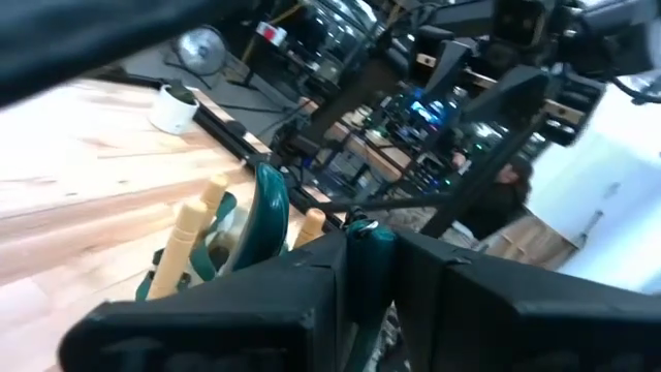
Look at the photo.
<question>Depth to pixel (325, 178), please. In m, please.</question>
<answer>Around 3.178 m</answer>
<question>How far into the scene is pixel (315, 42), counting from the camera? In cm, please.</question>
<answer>Around 467.2 cm</answer>
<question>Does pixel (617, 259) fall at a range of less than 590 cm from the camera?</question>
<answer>Yep</answer>
